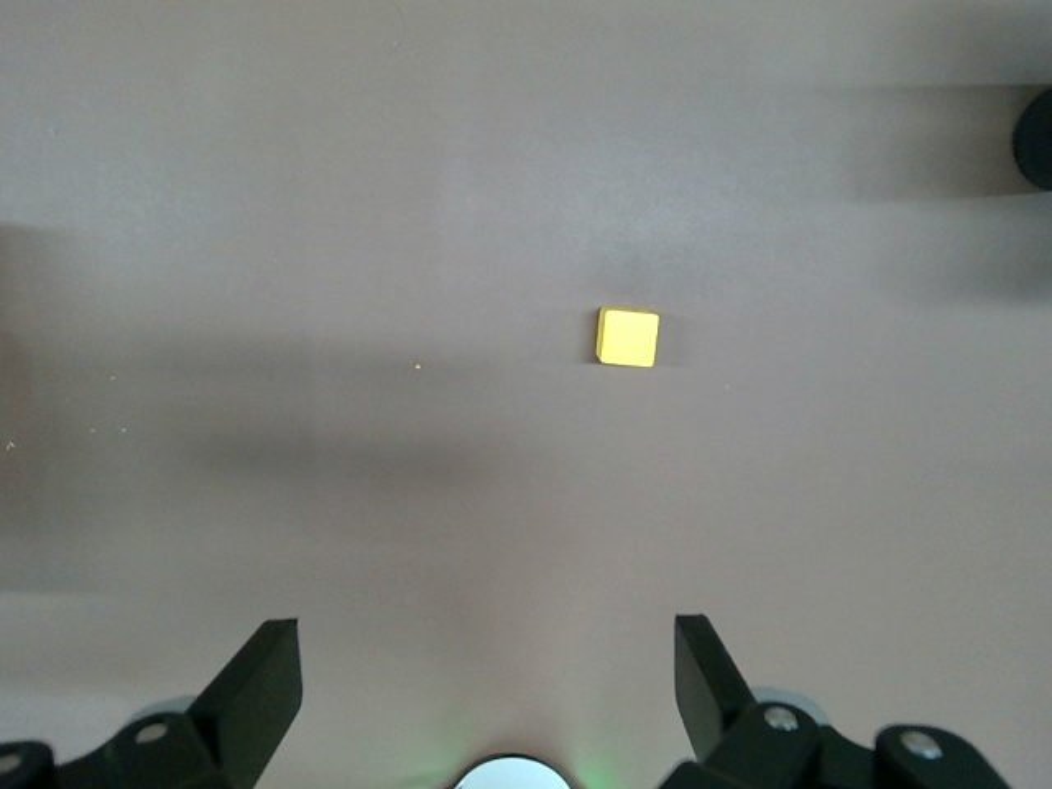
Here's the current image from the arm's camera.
viewer distance to the block: 59.4cm
the block - width: 5.8cm
